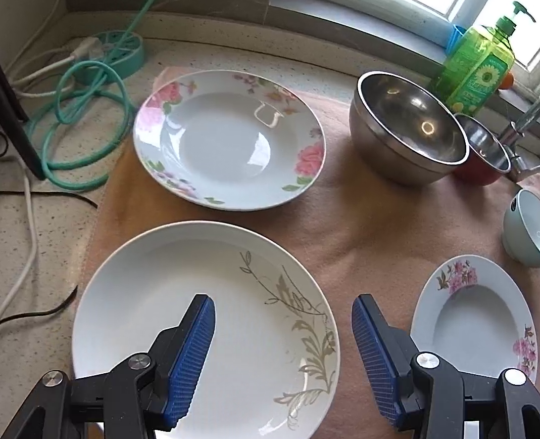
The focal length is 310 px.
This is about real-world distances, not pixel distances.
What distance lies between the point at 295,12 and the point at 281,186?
337mm

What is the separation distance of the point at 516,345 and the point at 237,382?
0.975ft

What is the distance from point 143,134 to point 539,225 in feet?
1.659

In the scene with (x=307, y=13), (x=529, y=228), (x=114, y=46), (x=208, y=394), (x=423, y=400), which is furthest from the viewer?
(x=307, y=13)

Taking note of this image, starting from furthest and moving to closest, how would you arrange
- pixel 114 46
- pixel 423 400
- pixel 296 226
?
pixel 114 46
pixel 296 226
pixel 423 400

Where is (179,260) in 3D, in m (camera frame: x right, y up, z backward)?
(-0.068, -0.031, -0.224)

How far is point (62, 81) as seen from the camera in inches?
9.73

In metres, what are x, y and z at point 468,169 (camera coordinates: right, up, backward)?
(0.257, 0.065, -0.341)

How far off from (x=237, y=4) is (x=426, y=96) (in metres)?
0.317

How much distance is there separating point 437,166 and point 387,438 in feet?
0.822

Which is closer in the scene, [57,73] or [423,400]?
[423,400]

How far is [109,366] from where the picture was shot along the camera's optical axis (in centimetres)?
17.6

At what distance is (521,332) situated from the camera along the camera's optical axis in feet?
0.803

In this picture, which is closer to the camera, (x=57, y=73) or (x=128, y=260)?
(x=128, y=260)

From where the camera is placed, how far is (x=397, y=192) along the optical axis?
0.323 metres

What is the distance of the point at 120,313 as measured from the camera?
19.6 centimetres

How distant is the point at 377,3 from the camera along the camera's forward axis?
0.471 m

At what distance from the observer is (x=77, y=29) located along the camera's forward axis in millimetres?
392

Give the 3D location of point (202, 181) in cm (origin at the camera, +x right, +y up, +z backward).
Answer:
(-5.8, 3.3, -26.4)

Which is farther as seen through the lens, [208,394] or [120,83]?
[120,83]

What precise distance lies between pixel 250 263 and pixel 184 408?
0.163 meters

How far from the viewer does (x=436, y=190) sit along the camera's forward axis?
34.4 centimetres

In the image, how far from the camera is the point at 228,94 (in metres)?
0.316
